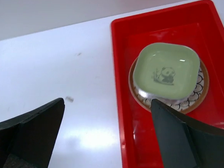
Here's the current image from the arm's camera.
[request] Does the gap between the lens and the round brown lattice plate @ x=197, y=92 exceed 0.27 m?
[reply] yep
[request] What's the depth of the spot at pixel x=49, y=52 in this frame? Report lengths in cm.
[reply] 58.0 cm
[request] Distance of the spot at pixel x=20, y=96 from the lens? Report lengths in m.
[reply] 0.542 m
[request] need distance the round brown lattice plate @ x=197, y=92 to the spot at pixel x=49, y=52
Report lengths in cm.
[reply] 51.9 cm
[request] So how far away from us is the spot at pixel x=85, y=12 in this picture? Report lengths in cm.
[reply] 54.5 cm
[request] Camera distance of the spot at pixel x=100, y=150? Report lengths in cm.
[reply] 41.8 cm
